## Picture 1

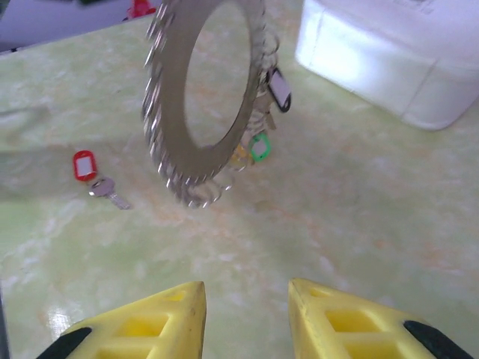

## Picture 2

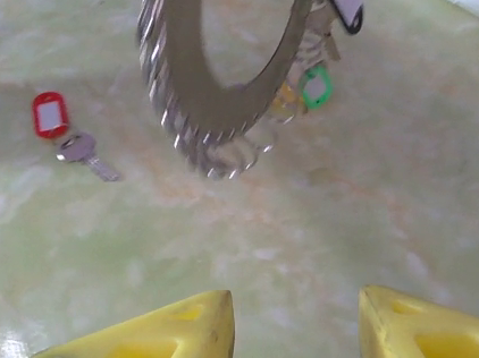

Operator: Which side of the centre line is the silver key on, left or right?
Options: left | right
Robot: left
